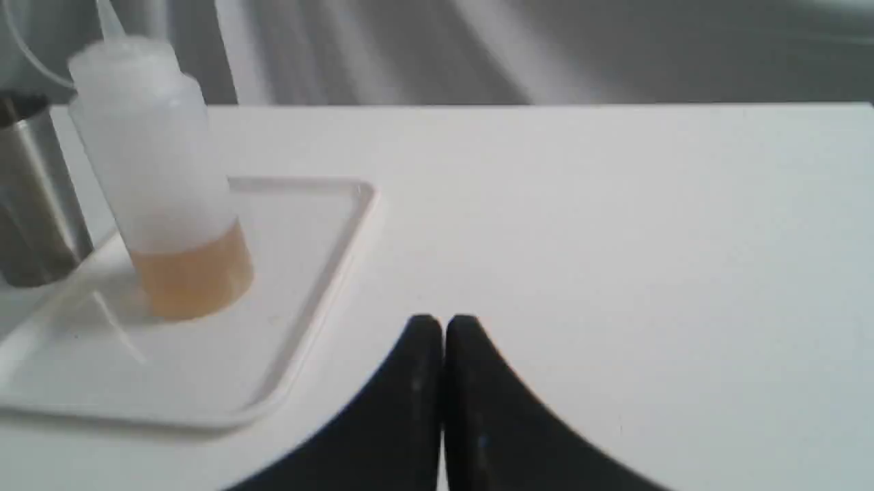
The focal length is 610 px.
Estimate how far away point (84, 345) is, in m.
0.38
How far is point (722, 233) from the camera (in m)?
0.45
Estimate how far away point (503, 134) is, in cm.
60.4
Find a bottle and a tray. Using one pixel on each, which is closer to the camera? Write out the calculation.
Bottle: at (138, 108), depth ≈ 31.7 cm
Tray: at (104, 363), depth ≈ 36.2 cm
Compare the depths: 31.7 < 36.2
Answer: bottle
